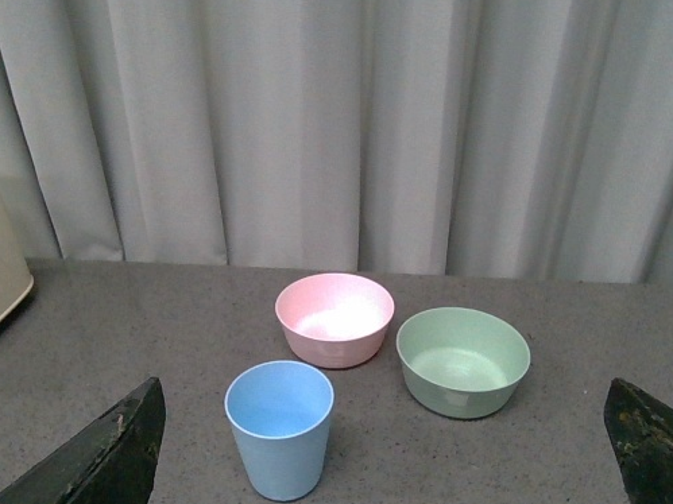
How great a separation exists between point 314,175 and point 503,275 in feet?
0.92

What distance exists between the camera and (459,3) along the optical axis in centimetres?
53.3

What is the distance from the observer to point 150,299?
2.068ft

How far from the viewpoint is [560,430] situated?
1.491ft

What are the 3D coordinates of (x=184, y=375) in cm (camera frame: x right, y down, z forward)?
(-14.8, 12.0, 51.4)

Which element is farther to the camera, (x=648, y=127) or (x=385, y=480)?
(x=648, y=127)

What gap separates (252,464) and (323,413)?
0.206 feet

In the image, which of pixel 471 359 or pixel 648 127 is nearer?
pixel 471 359

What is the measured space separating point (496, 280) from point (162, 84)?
45.4 cm

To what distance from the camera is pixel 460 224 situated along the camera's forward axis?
2.261ft

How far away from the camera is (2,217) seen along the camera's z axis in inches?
22.46

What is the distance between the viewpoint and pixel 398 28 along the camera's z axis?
0.57 m

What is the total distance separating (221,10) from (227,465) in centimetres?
44.1

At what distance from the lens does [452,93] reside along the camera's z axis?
1.892 ft

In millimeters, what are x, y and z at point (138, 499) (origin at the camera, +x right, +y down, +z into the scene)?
(-33, 41, 87)

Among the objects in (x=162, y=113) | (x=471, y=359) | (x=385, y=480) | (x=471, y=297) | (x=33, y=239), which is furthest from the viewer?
(x=33, y=239)

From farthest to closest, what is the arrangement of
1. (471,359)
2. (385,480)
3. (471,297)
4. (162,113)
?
(471,297)
(162,113)
(471,359)
(385,480)

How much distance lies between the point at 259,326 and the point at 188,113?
9.70 inches

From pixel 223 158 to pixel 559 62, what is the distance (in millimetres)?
382

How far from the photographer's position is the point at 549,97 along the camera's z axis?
58.1cm

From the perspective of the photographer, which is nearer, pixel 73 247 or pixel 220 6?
pixel 220 6

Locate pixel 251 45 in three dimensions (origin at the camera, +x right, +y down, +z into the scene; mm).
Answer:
(-89, -216, 565)

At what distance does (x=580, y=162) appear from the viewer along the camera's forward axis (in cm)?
65.6
